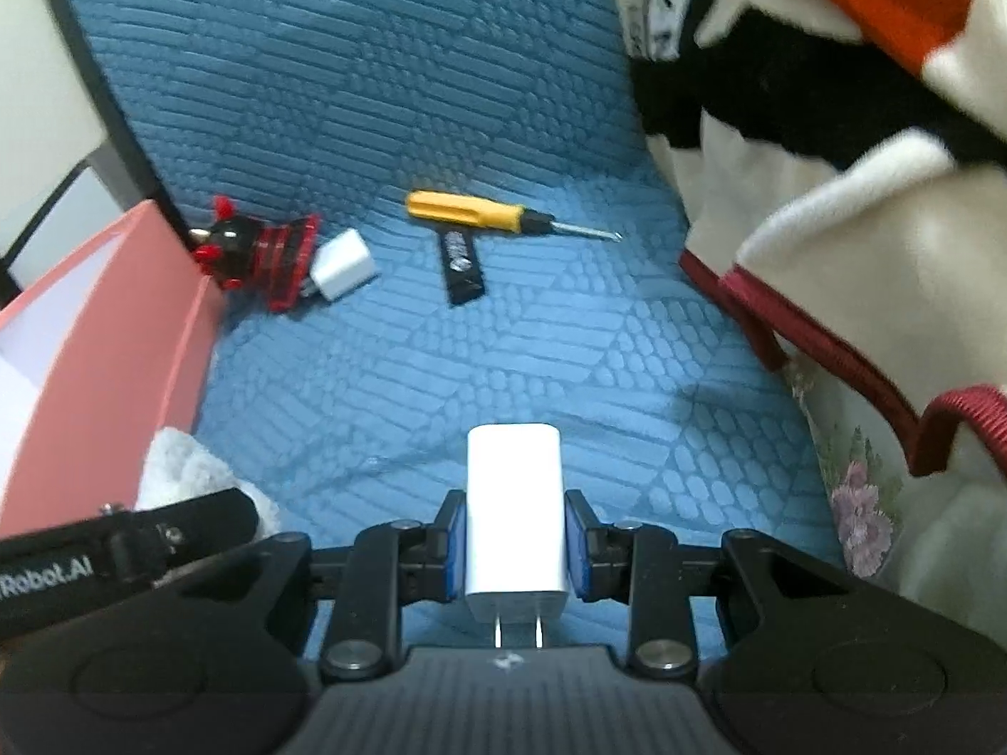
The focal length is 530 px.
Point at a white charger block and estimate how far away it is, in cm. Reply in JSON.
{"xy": [515, 580], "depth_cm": 11.8}
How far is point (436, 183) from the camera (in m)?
0.367
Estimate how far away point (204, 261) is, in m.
0.325
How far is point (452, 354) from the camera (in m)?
0.300
